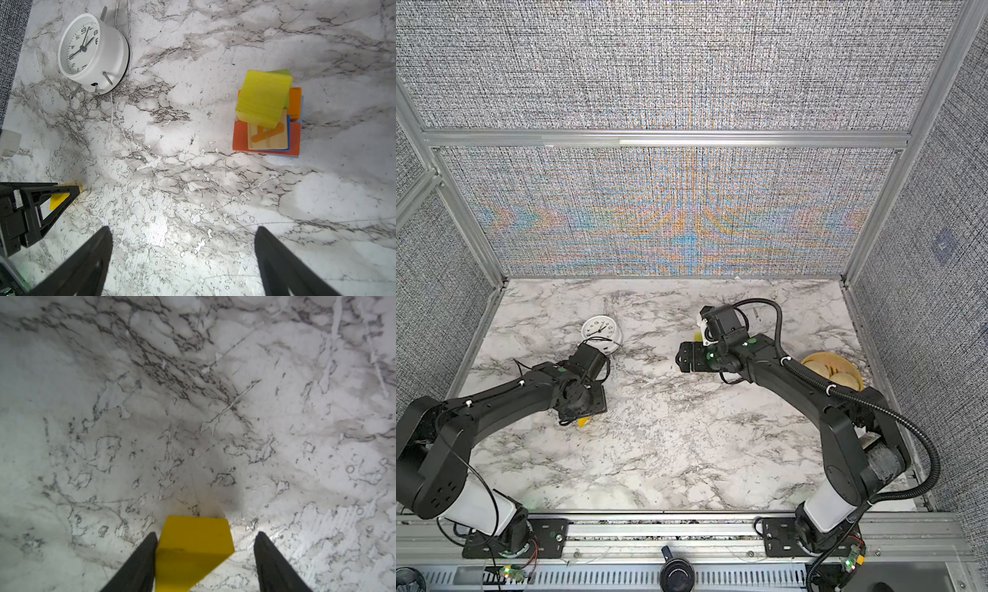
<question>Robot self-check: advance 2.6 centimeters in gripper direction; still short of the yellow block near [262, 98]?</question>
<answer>yes</answer>
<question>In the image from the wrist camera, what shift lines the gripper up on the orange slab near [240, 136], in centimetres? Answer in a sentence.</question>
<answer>That's 6.0 centimeters to the right and 1.5 centimeters up.</answer>
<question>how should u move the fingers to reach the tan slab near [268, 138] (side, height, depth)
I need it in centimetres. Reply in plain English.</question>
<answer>7.0 centimeters to the right, 2.9 centimeters up and 6.1 centimeters forward from the fingertips.</answer>
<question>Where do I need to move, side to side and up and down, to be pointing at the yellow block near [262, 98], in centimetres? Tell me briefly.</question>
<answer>5.5 centimeters to the right and 6.2 centimeters up.</answer>
